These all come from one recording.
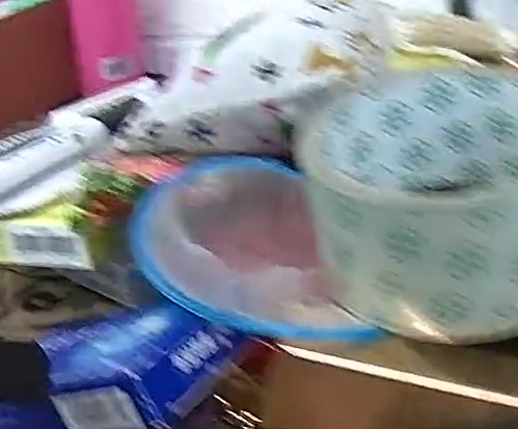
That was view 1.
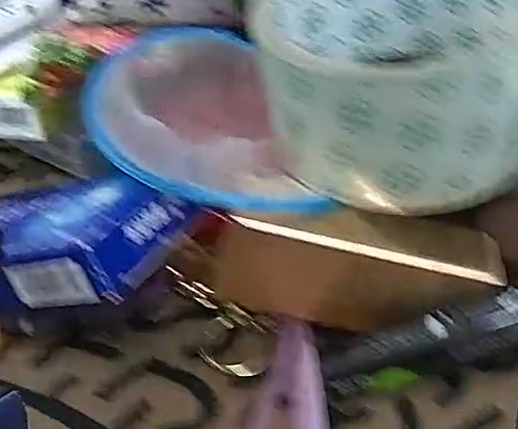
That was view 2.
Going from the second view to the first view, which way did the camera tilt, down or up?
up
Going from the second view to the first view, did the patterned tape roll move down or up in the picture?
down
